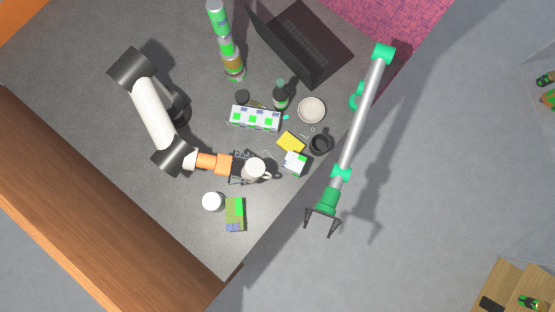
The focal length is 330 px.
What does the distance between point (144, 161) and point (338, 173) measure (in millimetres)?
769

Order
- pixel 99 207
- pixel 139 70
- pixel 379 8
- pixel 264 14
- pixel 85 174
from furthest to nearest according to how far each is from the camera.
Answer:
pixel 264 14 > pixel 85 174 > pixel 379 8 > pixel 99 207 > pixel 139 70

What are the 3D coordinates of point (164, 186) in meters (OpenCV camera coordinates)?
(-0.447, 0.121, 1.310)

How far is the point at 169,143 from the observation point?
3.374ft

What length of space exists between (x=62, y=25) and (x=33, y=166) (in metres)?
0.77

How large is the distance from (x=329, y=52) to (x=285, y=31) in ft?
0.69

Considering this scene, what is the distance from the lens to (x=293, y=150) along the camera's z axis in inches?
50.78

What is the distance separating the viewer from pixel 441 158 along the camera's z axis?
2.14 m

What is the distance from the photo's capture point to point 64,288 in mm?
2029

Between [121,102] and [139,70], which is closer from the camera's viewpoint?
[139,70]

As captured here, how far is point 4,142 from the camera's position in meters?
1.02

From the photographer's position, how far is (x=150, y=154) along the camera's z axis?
1336 millimetres

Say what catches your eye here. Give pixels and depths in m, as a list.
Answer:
- box [235,214]: 1.212 m
- cap [241,97]: 1.343 m
- can [232,60]: 1.223 m

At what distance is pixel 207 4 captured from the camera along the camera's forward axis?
0.96m

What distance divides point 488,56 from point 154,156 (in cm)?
230.5

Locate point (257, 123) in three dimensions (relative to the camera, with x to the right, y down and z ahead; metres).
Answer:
(-0.078, -0.126, 1.281)

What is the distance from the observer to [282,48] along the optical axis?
1207mm

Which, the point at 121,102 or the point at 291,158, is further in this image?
the point at 121,102
